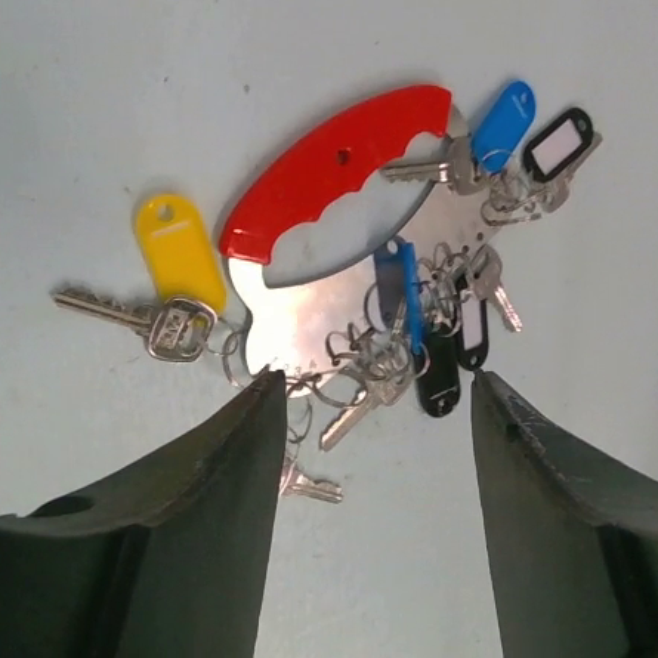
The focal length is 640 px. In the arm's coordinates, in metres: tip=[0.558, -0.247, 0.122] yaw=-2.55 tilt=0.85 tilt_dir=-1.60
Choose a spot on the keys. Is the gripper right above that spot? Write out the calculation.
Keys: at (405, 348)
Going straight down, the gripper lands at: (225, 306)
Offset right in the picture ≈ 0.083 m
Offset up in the picture ≈ -0.031 m
Picture right, in the arm's axes = (cos(yaw), sin(yaw)) = (cos(-2.55), sin(-2.55)) = (-0.830, -0.558)
Picture up, in the arm's axes = (-sin(yaw), cos(yaw)) = (0.558, -0.830)
Move = offset right × picture right + offset up × picture up = 0.083 × (-0.830, -0.558) + (-0.031) × (0.558, -0.830) = (-0.086, -0.021) m
Goal = tip + move = (0.558, -0.247) + (-0.086, -0.021) = (0.472, -0.268) m
Length of the move = √((-0.086)² + (-0.021)²) = 0.089 m
Lined up (within 0.02 m)? 0.089 ≥ 0.02, so no
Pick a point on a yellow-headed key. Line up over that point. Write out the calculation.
Yellow-headed key: at (179, 252)
Going straight down, the gripper lands at: (225, 306)
Offset right in the picture ≈ -0.015 m
Offset up in the picture ≈ 0.021 m
Picture right, in the arm's axes = (cos(yaw), sin(yaw)) = (cos(-2.55), sin(-2.55)) = (-0.830, -0.558)
Picture up, in the arm's axes = (-sin(yaw), cos(yaw)) = (0.558, -0.830)
Move = offset right × picture right + offset up × picture up = -0.015 × (-0.830, -0.558) + 0.021 × (0.558, -0.830) = (0.024, -0.009) m
Goal = tip + move = (0.558, -0.247) + (0.024, -0.009) = (0.582, -0.256) m
Length of the move = √(0.024² + (-0.009)²) = 0.026 m
Lined up to begin with (within 0.02 m)? 0.026 ≥ 0.02, so no
